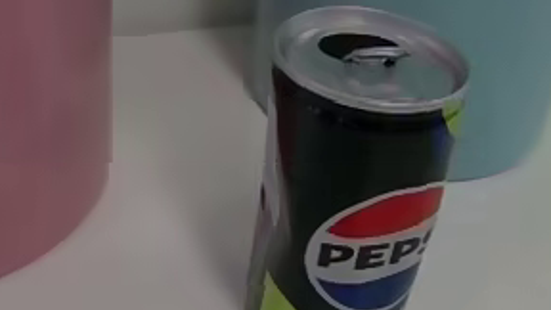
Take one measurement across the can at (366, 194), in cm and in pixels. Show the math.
Real size ≈ 5.0 cm
Opposite edges: (262, 183), (439, 202)
Apparent size = √((439 - 262)² + (202 - 183)²) = 178 px
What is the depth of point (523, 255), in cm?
29.6
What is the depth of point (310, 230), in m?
0.199
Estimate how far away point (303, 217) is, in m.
0.198
